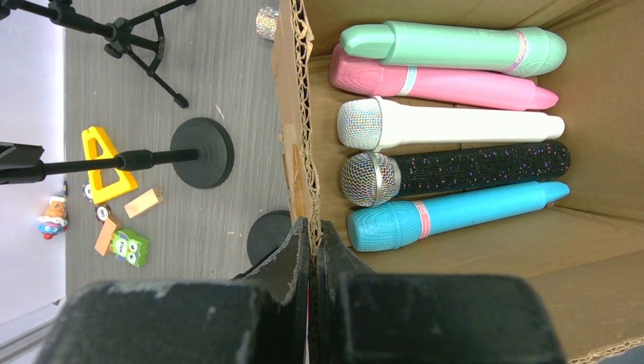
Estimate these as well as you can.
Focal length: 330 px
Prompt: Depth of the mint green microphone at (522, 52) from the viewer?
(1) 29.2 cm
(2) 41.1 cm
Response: 1

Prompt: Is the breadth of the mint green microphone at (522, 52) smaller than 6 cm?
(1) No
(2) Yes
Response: 2

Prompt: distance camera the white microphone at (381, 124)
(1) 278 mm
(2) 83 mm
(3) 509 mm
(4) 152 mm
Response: 1

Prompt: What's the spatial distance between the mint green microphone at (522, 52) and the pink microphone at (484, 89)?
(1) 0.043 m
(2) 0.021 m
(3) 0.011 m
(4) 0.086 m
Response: 1

